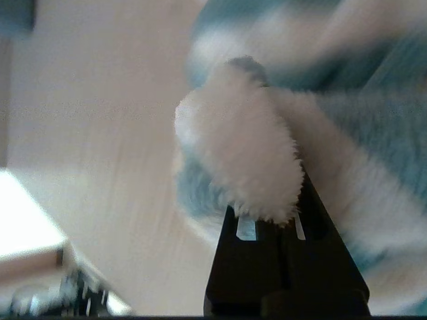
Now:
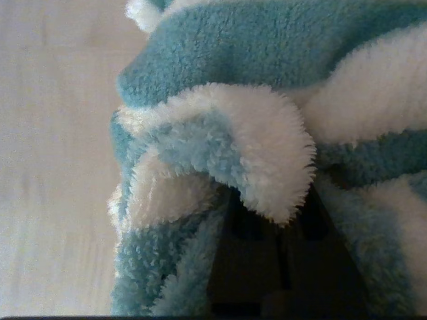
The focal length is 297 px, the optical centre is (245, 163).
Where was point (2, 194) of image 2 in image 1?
[114, 119]
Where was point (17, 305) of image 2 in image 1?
[116, 197]
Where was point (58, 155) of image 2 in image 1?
[152, 89]
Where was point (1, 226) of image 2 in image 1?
[112, 142]
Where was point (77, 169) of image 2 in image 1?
[163, 97]
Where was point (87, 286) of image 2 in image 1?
[161, 180]
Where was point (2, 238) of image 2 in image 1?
[111, 151]
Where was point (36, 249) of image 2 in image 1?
[131, 156]
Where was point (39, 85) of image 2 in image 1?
[145, 41]
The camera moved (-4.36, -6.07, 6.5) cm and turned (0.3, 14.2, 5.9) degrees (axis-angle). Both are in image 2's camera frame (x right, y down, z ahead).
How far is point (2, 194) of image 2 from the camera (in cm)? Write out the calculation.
In image 1: (114, 119)
Lens distortion: small
Corrected for the turn = (114, 119) rotated by (-0.3, -14.2, -5.9) degrees = (8, 134)
Parallax in y = 134 - 194 = -60 px
Pixels from centre = 134 - 163 = -29 px
Depth = (focal length * move down - pixels from centre * move ahead) / parallax = (297 * (-6.07) - (-29) * 6.5) / (-60) = (-1802.79 - (-188.5)) / (-60) = -1614.29 / (-60) = 26.9 cm
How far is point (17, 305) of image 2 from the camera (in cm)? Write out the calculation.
In image 1: (116, 197)
Lens distortion: small
Corrected for the turn = (116, 197) rotated by (-0.3, -14.2, -5.9) degrees = (21, 223)
Parallax in y = 223 - 305 = -82 px
Pixels from centre = 223 - 163 = 60 px
Depth = (focal length * move down - pixels from centre * move ahead) / parallax = (297 * (-6.07) - 60 * 6.5) / (-82) = (-1802.79 - 390) / (-82) = -2192.79 / (-82) = 26.7 cm
